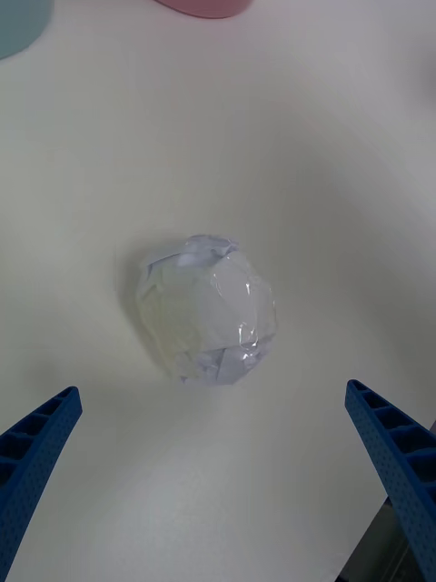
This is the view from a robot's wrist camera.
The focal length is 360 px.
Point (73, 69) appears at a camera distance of 24 cm.
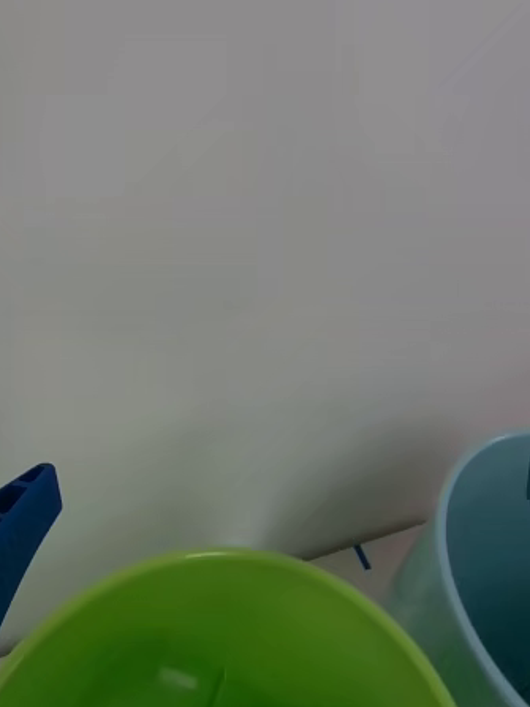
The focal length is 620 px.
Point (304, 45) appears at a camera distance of 22 cm.
